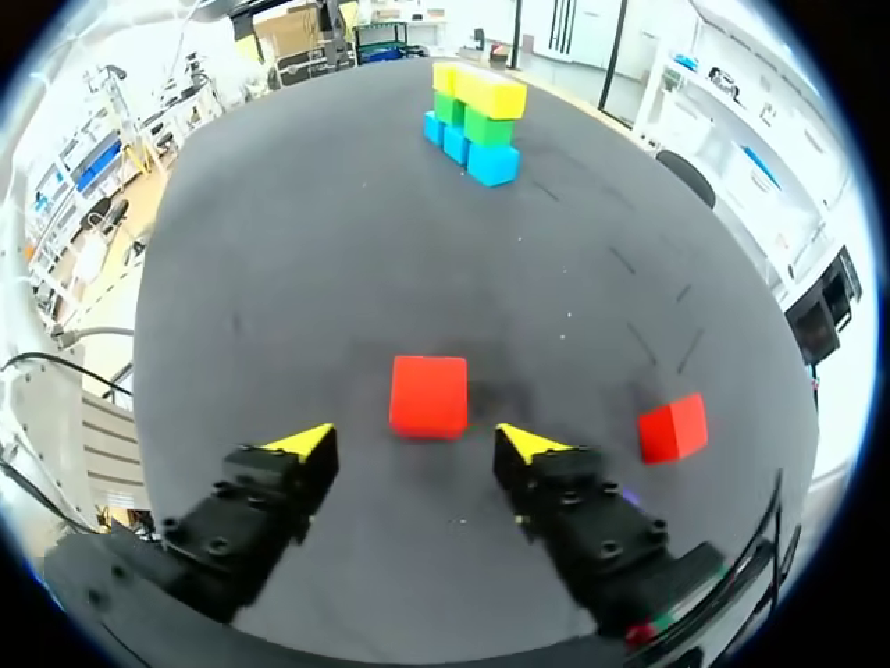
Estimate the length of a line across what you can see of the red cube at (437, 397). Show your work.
Real size ≈ 3.0 cm
Edge pixels: (390, 396), (468, 398)
Size in the image = √((468 - 390)² + (398 - 396)²) = 78 px
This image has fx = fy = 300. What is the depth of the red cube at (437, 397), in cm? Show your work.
Distance = focal length · real size / size in the image = 300 · 3.0 / 78 = 11.5 cm
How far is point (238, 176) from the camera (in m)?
0.25
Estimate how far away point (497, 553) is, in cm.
10.4
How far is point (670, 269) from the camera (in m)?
0.18
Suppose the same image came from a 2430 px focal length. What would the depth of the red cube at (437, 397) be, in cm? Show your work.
Distance = focal length · real size / size in the image = 2430 · 3.0 / 78 = 93.5 cm
